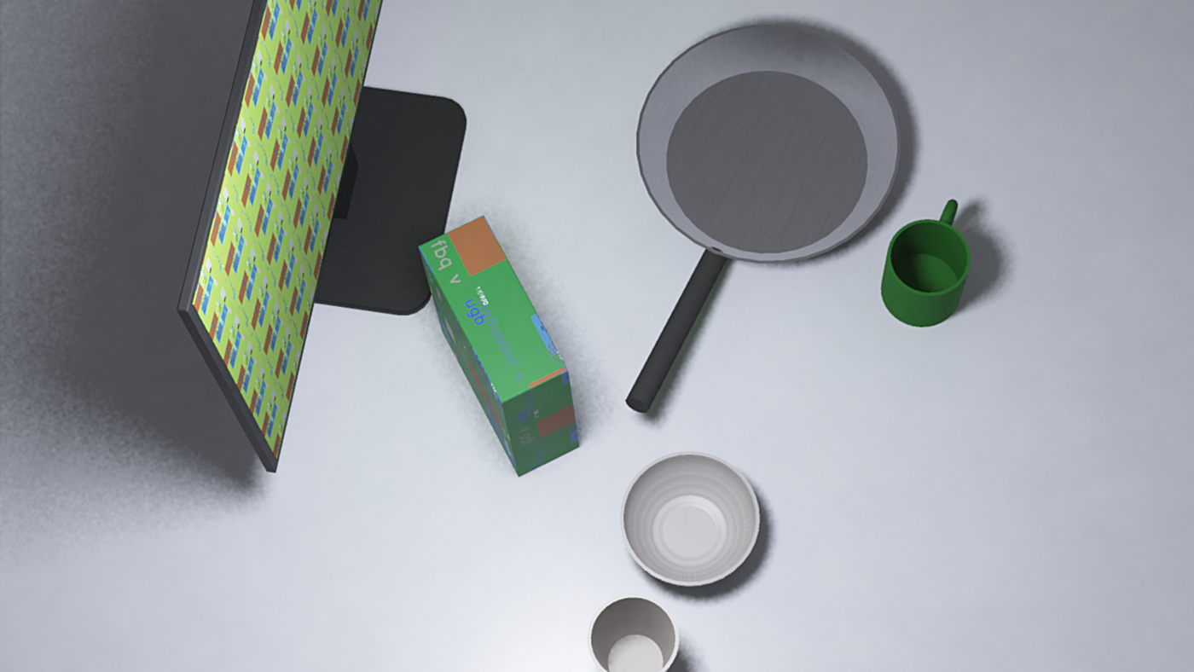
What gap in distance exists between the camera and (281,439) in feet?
6.593

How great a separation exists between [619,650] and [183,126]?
2.134 ft

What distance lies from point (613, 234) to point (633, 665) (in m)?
0.403

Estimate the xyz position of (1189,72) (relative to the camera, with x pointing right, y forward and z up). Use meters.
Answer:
(0.552, 2.220, 0.246)

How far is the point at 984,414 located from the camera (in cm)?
210.9

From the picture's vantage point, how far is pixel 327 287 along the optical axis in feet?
7.103

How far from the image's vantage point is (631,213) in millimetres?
2190

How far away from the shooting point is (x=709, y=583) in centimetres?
202.6

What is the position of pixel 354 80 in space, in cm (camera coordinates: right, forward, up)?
(-21.3, 208.7, 22.4)

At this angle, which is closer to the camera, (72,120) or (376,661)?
(376,661)

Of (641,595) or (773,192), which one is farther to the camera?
(773,192)

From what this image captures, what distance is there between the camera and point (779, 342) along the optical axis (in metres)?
2.140

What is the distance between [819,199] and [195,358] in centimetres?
58.6

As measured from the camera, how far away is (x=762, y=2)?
226.3 cm

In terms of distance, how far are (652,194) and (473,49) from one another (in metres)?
0.245

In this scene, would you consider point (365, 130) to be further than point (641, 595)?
Yes

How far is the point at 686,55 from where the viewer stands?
7.209ft
